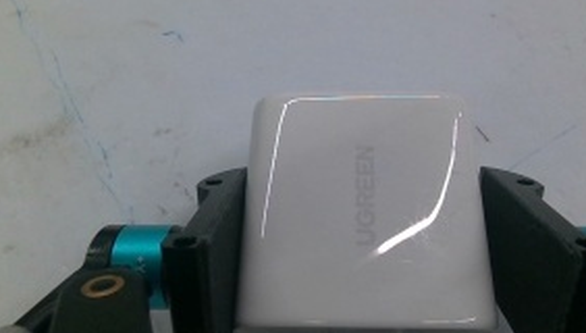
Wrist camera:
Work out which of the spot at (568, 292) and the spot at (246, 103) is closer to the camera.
the spot at (568, 292)
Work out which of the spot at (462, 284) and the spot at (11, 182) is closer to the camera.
the spot at (462, 284)
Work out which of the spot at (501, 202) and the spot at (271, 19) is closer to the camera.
the spot at (501, 202)
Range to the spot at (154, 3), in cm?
15.2 centimeters
